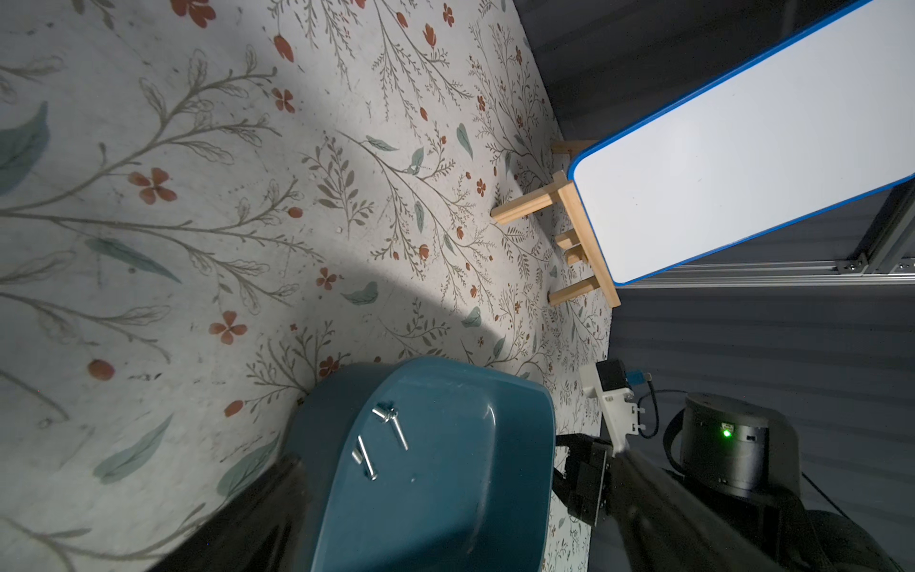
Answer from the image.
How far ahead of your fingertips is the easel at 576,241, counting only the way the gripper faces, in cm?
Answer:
27.9 centimetres
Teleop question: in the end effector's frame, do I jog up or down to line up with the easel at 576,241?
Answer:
Down
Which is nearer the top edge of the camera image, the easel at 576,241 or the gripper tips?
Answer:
The easel at 576,241
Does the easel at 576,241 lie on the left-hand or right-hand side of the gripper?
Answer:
Right
